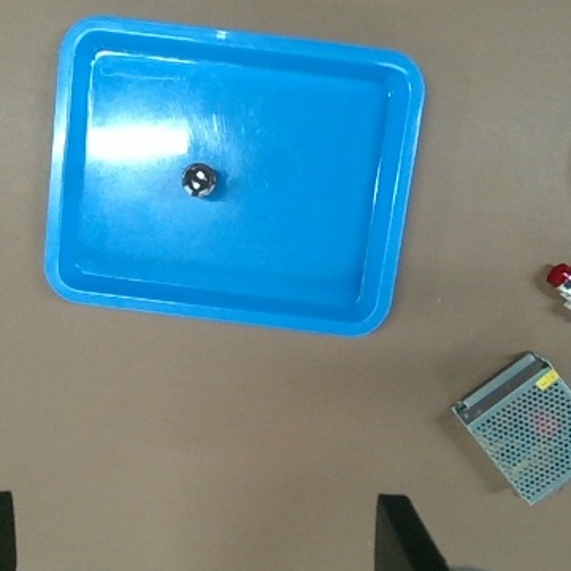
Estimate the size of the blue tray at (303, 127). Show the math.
Real span ~ 33.2 cm
Opposite edges: (52, 154), (407, 197)
Span in pixels = sqrt((407 - 52)**2 + (197 - 154)**2) = 358 px
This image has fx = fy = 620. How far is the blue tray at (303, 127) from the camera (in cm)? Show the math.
Depth = focal length * real span / span in pixels = 620 * 33.2 / 358 = 57.5 cm
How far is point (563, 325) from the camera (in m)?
0.614
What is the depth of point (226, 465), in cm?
64.4
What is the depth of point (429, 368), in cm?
62.4
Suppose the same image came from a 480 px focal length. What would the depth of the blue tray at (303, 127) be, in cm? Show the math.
Depth = focal length * real span / span in pixels = 480 * 33.2 / 358 = 44.5 cm
